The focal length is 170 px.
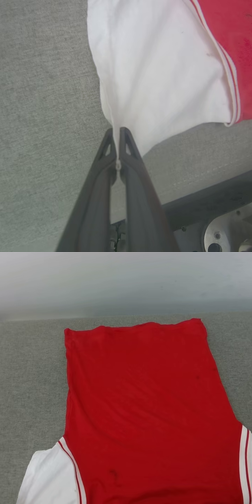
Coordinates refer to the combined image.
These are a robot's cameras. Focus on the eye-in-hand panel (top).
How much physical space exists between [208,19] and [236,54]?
0.122 feet

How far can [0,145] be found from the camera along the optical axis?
129 mm

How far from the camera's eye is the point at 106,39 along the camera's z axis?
13.0 cm

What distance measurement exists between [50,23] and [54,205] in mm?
147

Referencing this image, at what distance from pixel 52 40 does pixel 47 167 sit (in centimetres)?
10.3

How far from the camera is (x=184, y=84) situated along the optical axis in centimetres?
13.6

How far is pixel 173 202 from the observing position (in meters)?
0.162

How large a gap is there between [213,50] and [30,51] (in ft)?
0.497

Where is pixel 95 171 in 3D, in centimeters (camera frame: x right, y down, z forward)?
(-1.3, 1.9, 7.4)

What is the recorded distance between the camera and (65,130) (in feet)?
0.441

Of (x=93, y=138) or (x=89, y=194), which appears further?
(x=93, y=138)

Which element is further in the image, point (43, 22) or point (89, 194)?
point (43, 22)

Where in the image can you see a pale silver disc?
(234, 227)

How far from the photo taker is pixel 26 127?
132mm

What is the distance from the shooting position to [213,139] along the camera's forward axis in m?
0.156

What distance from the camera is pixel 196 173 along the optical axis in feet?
0.516

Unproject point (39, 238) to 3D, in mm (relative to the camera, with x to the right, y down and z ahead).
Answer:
(-69, 90, 134)

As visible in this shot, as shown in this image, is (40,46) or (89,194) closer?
(89,194)
